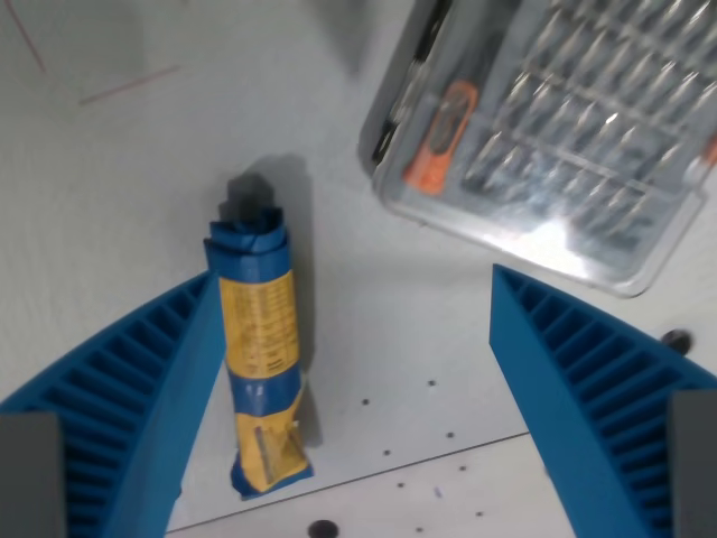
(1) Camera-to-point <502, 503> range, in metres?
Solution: 0.389 m
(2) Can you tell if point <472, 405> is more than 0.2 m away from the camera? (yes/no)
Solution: Yes
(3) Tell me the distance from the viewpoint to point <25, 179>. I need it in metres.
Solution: 0.295 m
